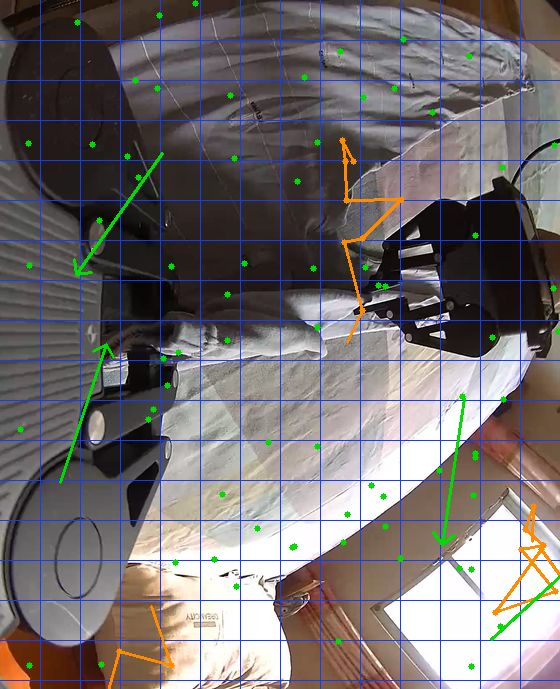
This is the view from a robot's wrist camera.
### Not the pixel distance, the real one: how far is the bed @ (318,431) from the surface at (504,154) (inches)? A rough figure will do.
roughly 23in

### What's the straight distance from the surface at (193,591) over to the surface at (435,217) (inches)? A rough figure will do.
roughly 31in

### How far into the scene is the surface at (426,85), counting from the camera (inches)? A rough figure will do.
roughly 10in

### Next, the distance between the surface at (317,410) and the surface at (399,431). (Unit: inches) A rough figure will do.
roughly 13in

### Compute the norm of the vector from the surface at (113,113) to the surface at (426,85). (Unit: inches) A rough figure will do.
roughly 15in

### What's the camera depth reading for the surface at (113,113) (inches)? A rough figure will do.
roughly 2in

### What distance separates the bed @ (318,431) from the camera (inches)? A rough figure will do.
roughly 19in

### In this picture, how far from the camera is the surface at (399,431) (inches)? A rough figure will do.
roughly 26in

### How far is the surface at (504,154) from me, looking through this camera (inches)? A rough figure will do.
roughly 15in

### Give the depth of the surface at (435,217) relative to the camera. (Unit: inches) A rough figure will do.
roughly 8in

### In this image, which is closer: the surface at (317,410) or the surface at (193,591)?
the surface at (317,410)

